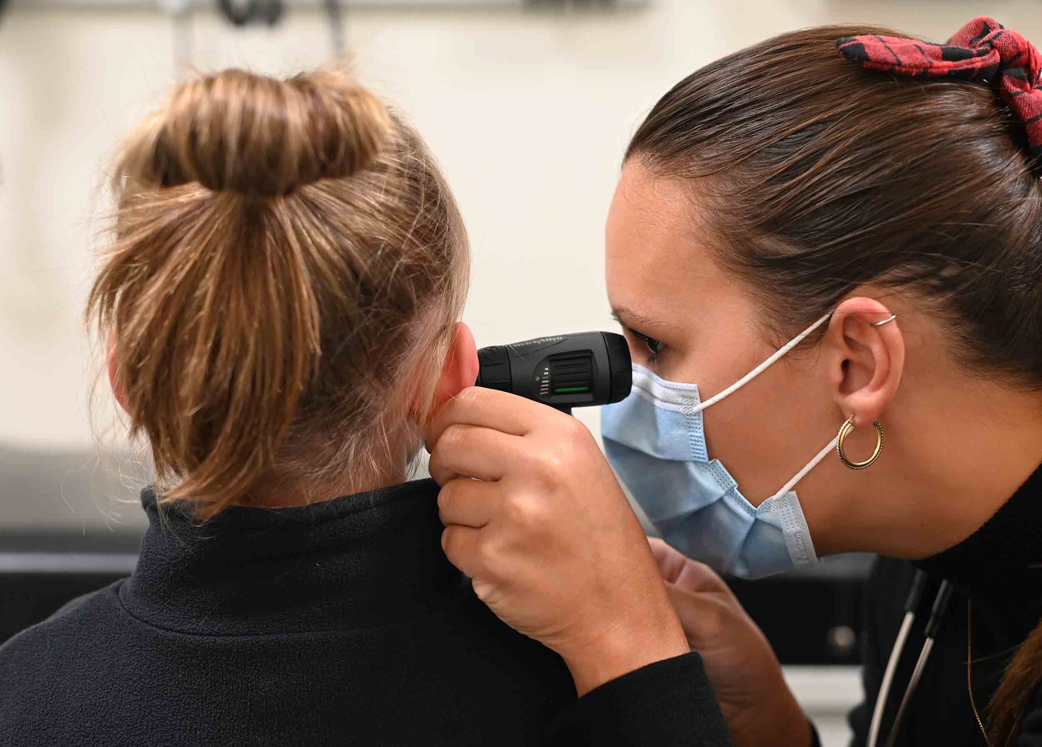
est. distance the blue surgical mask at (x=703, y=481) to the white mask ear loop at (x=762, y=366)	0.072m.
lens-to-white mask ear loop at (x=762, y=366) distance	0.642m.
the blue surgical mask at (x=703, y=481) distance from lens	0.681m.
